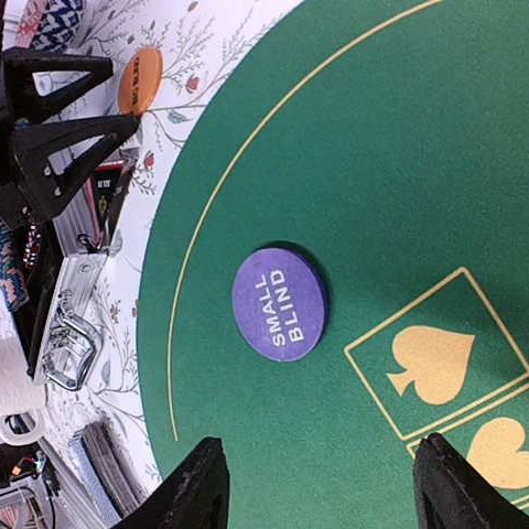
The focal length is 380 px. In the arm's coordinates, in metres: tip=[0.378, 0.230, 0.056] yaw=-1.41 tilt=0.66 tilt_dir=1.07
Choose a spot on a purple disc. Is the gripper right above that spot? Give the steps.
Purple disc: pixel (278, 291)
Going straight down, the gripper lands at: (384, 396)
Error right in the picture ≈ -0.043 m
Error up in the picture ≈ 0.038 m
Picture right, in the arm's axes = (cos(yaw), sin(yaw)) = (cos(-1.41), sin(-1.41)) = (0.160, -0.987)
Picture up, in the arm's axes = (-sin(yaw), cos(yaw)) = (0.987, 0.160)
Move = error right × picture right + error up × picture up = -0.043 × (0.160, -0.987) + 0.038 × (0.987, 0.160) = (0.031, 0.049) m
Target = tip + move = (0.378, 0.230) + (0.031, 0.049) = (0.409, 0.279) m
Distance to move = √(0.031² + 0.049²) = 0.058 m
Lined up (within 0.02 m)? 0.058 ≥ 0.02, so no
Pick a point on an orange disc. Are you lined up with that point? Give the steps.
Orange disc: pixel (141, 77)
Going straight down, the gripper lands at: (384, 396)
Error right in the picture ≈ -0.156 m
Error up in the picture ≈ 0.168 m
Picture right, in the arm's axes = (cos(yaw), sin(yaw)) = (cos(-1.41), sin(-1.41)) = (0.160, -0.987)
Picture up, in the arm's axes = (-sin(yaw), cos(yaw)) = (0.987, 0.160)
Move = error right × picture right + error up × picture up = -0.156 × (0.160, -0.987) + 0.168 × (0.987, 0.160) = (0.141, 0.181) m
Target = tip + move = (0.378, 0.230) + (0.141, 0.181) = (0.519, 0.411) m
Distance to move = √(0.141² + 0.181²) = 0.229 m
Lined up (within 0.02 m)? 0.229 ≥ 0.02, so no
